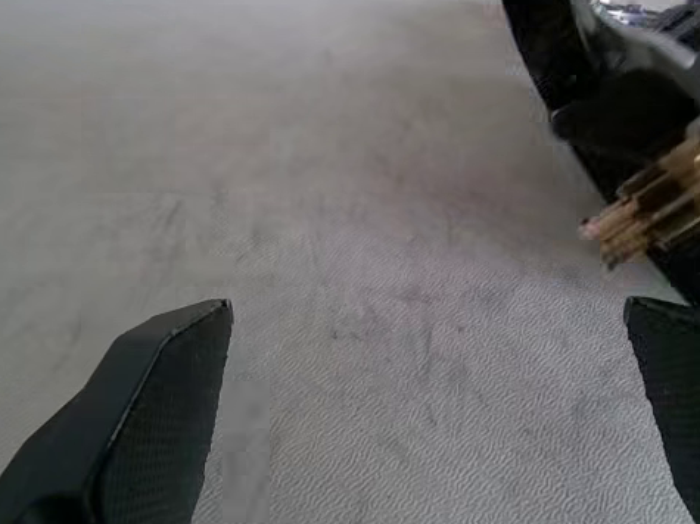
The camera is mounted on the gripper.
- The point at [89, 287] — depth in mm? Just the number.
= 123
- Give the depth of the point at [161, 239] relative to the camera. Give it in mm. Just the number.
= 135
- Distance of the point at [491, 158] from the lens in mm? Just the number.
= 176
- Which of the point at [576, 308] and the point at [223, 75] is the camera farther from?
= point at [223, 75]
